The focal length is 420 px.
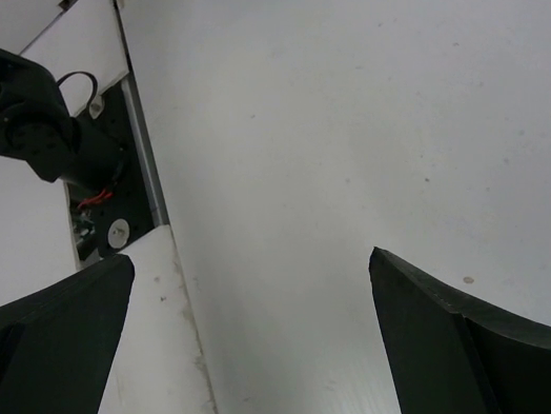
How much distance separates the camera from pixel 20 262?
0.492 meters

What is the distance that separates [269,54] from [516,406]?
36.2 cm

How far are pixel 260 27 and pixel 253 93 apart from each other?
6.9cm

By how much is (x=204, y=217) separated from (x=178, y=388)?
0.143 meters

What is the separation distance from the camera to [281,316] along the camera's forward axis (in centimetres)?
30.9

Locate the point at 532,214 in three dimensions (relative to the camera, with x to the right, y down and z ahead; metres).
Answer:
(0.152, 0.004, 0.248)

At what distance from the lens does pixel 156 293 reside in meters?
0.373

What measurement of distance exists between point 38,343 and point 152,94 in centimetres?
39.9

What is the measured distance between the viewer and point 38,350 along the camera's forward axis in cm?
8.7

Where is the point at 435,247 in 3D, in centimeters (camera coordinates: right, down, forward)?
(10.3, 2.6, 27.0)

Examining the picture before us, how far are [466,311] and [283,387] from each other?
0.234m

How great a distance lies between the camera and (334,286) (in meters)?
0.296

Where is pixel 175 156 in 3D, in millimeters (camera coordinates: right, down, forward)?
(-99, -50, 407)

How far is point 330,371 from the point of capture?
0.282 m

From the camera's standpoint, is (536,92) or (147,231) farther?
(147,231)

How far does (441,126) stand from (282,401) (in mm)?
221

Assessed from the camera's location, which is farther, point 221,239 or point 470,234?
point 221,239

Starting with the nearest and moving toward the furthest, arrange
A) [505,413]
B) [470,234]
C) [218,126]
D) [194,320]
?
1. [505,413]
2. [470,234]
3. [194,320]
4. [218,126]

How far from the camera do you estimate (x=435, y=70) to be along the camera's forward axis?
30.0 cm

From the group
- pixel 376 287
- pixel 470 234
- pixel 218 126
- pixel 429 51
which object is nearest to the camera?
pixel 376 287

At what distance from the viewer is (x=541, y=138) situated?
256 mm

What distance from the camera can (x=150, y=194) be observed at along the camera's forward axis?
407 millimetres

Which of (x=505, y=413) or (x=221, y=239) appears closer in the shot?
(x=505, y=413)
